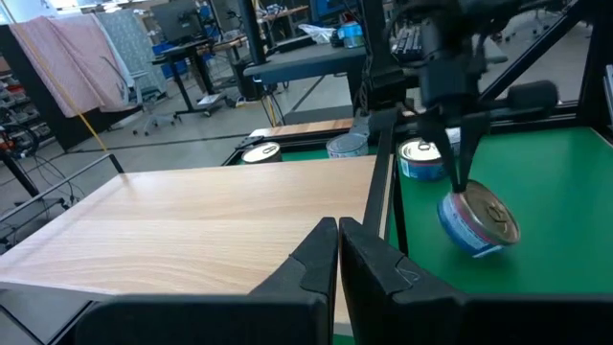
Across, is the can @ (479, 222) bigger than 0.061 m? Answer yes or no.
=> yes
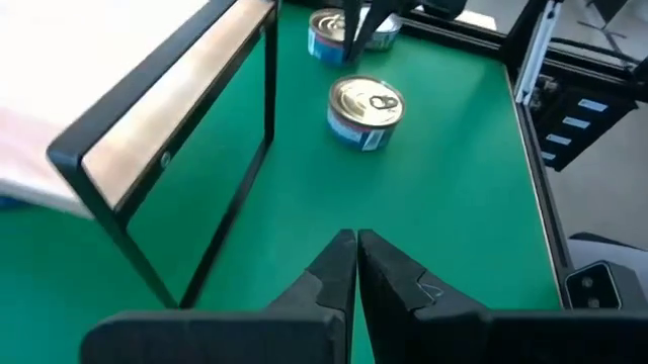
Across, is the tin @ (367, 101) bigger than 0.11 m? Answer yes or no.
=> no
